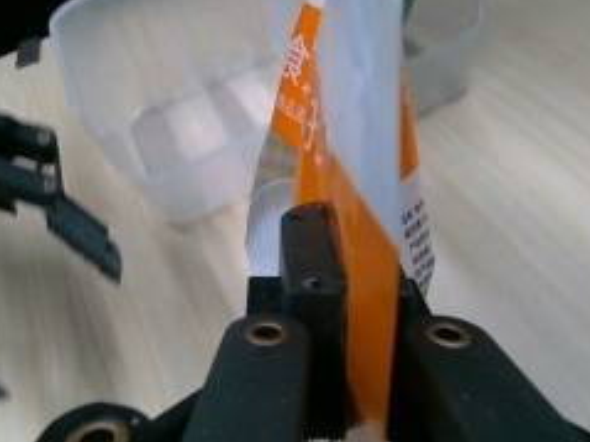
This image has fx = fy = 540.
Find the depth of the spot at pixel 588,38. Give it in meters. 0.359
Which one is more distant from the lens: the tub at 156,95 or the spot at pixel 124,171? tub at 156,95
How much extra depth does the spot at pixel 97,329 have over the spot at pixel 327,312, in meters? 0.209
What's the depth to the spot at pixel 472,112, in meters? 0.336
